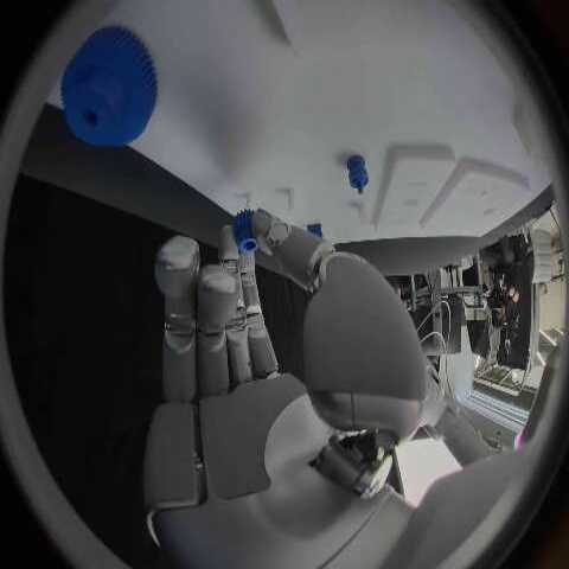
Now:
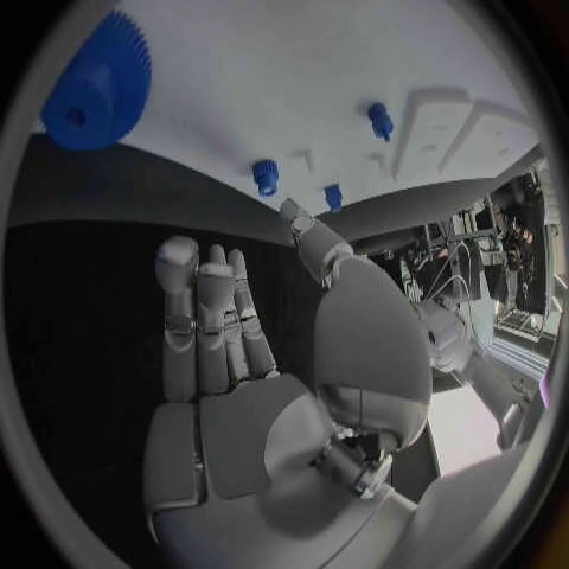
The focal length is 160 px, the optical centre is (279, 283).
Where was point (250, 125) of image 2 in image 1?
[239, 159]
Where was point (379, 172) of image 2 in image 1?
[359, 219]
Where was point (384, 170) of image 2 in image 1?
[364, 218]
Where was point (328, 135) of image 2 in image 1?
[309, 179]
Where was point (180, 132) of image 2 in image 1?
[180, 151]
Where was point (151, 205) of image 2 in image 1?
[148, 203]
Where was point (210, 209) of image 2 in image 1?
[200, 221]
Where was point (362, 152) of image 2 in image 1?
[341, 198]
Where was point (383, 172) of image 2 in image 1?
[363, 220]
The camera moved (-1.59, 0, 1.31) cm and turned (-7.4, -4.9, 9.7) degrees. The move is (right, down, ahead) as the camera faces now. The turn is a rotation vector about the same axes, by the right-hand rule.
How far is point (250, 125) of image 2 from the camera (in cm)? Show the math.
Same point in image 1: (239, 159)
Lens distortion: too large to triangulate
Estimated depth ≈ 8.3 cm
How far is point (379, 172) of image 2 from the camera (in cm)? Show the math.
Same point in image 1: (359, 219)
Lens distortion: too large to triangulate
Estimated depth ≈ 14.7 cm
